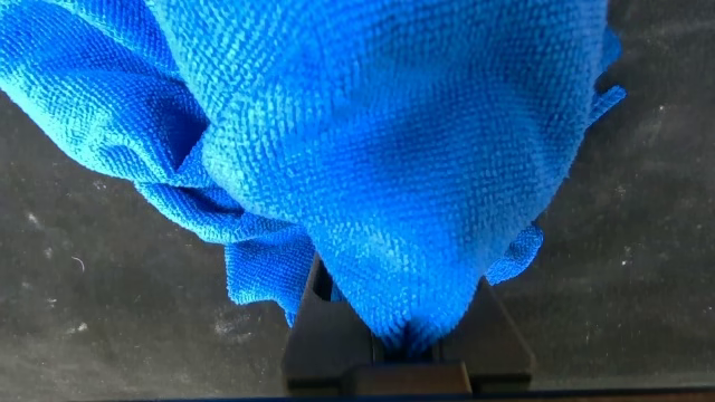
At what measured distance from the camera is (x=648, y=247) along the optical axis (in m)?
0.139

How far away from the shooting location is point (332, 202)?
0.064 m

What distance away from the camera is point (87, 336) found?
17.8 centimetres

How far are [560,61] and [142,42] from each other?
3.82 inches

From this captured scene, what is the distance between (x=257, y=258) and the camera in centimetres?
12.5

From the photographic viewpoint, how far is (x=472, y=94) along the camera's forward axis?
0.207ft

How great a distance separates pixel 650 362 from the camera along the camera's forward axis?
17.1 centimetres

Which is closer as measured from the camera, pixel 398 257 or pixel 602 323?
pixel 398 257

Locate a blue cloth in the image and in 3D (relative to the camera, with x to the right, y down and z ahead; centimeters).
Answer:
(380, 145), at (0.5, -0.9, 6.2)

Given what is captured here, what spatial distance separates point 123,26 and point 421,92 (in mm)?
80

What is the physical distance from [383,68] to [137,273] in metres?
0.150

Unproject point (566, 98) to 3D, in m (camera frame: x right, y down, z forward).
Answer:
(0.040, -0.019, 0.066)

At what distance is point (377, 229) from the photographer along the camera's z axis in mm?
64

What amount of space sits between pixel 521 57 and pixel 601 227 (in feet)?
0.342

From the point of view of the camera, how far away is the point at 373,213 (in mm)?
63

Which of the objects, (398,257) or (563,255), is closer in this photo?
(398,257)

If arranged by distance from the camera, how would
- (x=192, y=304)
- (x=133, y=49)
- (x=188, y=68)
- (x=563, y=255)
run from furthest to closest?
(x=192, y=304)
(x=563, y=255)
(x=133, y=49)
(x=188, y=68)

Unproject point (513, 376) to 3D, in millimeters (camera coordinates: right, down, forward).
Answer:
(30, 33, 67)
